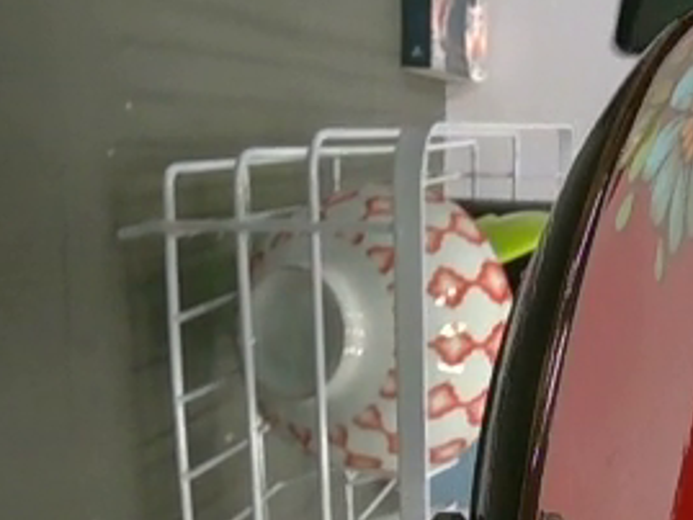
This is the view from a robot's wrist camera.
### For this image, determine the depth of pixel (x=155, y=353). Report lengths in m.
0.405 m

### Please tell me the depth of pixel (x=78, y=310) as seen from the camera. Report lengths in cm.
35.7 cm

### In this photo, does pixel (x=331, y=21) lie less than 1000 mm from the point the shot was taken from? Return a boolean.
True

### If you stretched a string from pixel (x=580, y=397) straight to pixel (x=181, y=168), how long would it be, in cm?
24.6 cm

